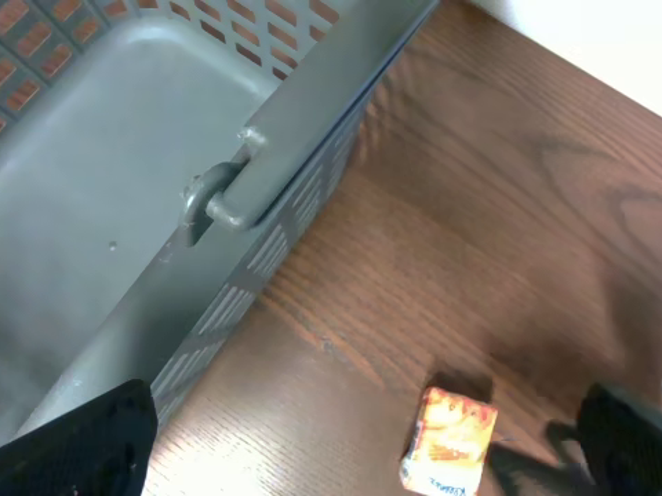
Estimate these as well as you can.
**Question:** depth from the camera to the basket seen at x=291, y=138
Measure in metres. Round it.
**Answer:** 0.17

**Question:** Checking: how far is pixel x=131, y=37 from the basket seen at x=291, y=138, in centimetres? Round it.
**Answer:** 33

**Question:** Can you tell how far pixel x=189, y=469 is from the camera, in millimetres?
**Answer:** 349

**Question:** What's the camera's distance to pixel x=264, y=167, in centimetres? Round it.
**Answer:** 16

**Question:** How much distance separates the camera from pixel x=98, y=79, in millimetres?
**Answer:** 407

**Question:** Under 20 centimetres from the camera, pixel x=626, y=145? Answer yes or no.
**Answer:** No.

